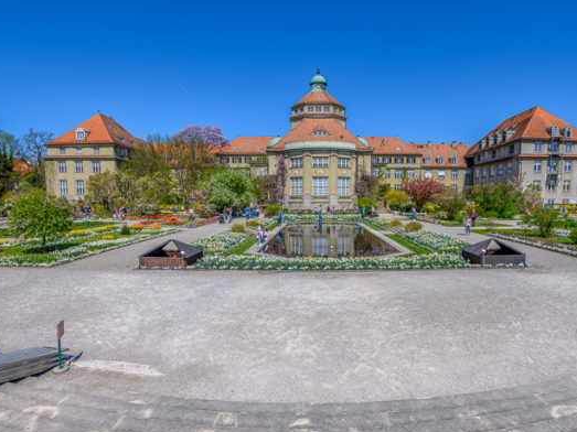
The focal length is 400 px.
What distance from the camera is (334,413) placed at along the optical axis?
5290 millimetres

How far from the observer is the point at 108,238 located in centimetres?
2710

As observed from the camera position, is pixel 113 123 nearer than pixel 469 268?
No

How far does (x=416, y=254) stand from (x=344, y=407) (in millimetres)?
15042

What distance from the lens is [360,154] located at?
62545 millimetres

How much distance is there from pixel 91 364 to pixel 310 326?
4.58 m

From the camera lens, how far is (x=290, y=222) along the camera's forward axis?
40.9 meters

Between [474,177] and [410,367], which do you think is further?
[474,177]

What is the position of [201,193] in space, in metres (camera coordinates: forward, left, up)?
(45.62, 9.39, 2.32)

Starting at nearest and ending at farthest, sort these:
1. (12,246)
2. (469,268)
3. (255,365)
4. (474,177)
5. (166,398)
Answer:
(166,398) < (255,365) < (469,268) < (12,246) < (474,177)

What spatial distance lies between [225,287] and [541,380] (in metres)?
9.74

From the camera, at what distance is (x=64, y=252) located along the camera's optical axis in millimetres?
20461

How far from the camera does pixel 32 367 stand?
22.9ft

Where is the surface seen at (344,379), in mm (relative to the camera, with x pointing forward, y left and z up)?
(6615, -1004, -2843)

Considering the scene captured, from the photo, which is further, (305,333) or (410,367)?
(305,333)

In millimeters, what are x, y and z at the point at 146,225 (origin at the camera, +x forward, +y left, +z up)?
(36033, 12202, -989)

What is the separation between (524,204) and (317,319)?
4356cm

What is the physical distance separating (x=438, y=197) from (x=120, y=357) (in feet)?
138

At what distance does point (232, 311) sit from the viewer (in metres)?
10.8

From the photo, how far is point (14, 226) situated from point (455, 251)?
2193cm

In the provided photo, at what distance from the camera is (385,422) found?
16.1ft

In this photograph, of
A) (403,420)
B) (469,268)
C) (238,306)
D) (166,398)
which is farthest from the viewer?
(469,268)

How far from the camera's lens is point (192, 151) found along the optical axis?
2334 inches
